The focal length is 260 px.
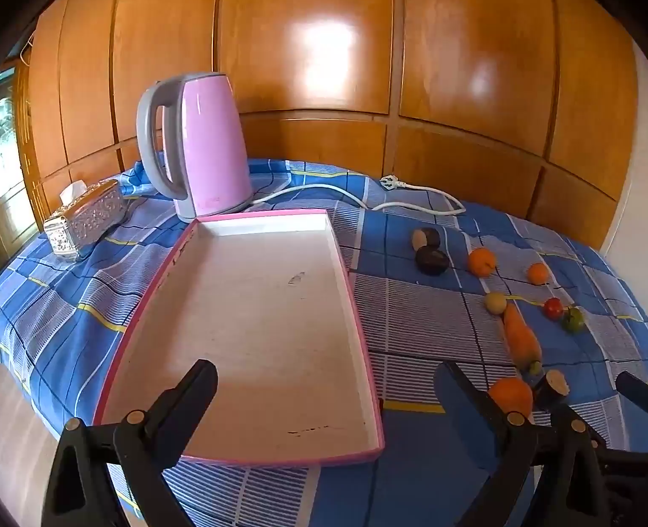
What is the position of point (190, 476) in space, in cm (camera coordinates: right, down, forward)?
(-8.6, 13.1, 10.6)

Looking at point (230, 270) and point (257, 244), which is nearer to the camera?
point (230, 270)

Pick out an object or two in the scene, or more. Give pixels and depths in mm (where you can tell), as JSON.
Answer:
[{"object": "silver tissue box", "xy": [85, 219]}, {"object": "pink-rimmed tray", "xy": [156, 286], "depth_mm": 220}, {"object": "pink kettle", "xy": [204, 146], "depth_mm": 325}]

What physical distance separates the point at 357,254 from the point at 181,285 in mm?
211

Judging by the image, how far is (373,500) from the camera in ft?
0.34

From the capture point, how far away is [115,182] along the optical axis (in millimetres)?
390

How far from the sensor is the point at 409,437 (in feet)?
0.45

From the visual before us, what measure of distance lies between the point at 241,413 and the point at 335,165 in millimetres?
506

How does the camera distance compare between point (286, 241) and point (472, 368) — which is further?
point (286, 241)

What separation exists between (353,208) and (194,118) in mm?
275

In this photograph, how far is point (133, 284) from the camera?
256mm

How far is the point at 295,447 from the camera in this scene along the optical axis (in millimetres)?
131

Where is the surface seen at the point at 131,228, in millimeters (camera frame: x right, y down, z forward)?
(-368, -75, 397)

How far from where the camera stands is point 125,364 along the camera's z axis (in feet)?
0.49

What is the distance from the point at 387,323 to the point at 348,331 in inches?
1.71

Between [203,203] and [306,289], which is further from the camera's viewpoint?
[203,203]

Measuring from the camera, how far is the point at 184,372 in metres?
0.17

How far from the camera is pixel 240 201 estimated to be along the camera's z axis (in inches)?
15.95
